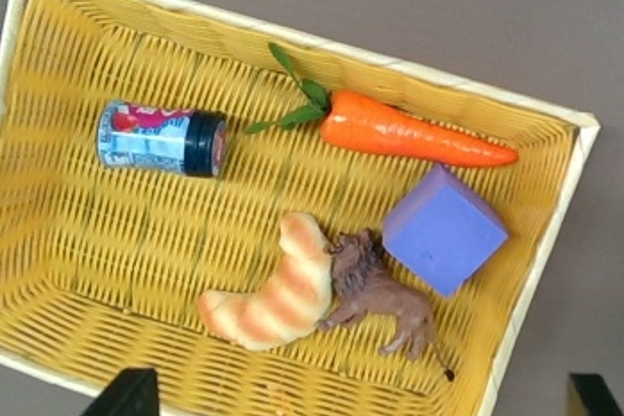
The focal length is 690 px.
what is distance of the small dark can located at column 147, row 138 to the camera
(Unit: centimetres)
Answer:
46.5 cm or so.
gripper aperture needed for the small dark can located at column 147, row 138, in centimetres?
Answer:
Just about 4.0 cm.
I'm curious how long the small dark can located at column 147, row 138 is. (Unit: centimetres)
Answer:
Roughly 8.3 cm at its longest.
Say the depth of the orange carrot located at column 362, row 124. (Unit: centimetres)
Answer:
Roughly 48.1 cm from the viewpoint.
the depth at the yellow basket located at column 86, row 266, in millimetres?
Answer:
Close to 530 mm.
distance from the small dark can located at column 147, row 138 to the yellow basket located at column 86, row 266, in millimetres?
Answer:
About 139 mm.
